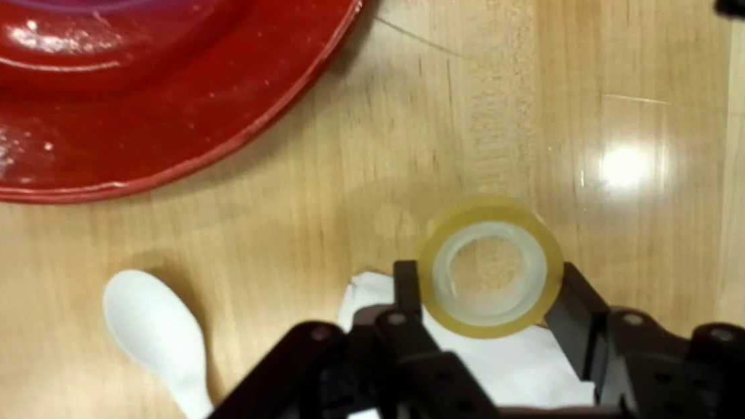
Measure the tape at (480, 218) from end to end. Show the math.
Real size ≈ 4.7 cm
Opposite edges: (418, 266), (563, 266)
Apparent size = 563 - 418 = 145 px
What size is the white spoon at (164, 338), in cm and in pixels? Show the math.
Real size ≈ 5.8 cm
Opposite edges: (111, 279), (206, 385)
Apparent size = sqrt((206 - 111)^2 + (385 - 279)^2) = 142 px
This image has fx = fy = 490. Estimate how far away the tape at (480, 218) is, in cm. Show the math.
Depth = focal length * real size / apparent size = 490 * 4.7 / 145 = 15.9 cm
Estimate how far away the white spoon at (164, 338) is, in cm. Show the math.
Depth = focal length * real size / apparent size = 490 * 5.8 / 142 = 20.0 cm
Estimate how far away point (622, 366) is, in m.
0.102
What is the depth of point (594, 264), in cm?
21.3
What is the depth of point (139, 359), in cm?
20.6
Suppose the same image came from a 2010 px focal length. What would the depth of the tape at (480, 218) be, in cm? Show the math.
Depth = focal length * real size / apparent size = 2010 * 4.7 / 145 = 65.2 cm
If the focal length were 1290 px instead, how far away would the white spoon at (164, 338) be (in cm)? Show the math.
Depth = focal length * real size / apparent size = 1290 * 5.8 / 142 = 52.7 cm
